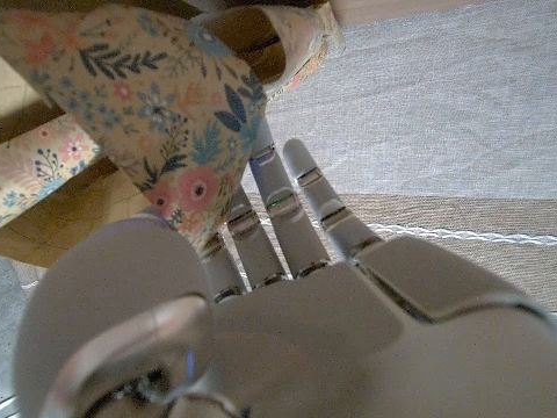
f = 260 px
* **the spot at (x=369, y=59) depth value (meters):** 0.398
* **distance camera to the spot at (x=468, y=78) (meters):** 0.390
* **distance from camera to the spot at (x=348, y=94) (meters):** 0.412
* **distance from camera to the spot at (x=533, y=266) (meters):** 0.437
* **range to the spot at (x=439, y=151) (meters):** 0.416
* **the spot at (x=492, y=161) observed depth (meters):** 0.410
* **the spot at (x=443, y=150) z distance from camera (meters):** 0.414
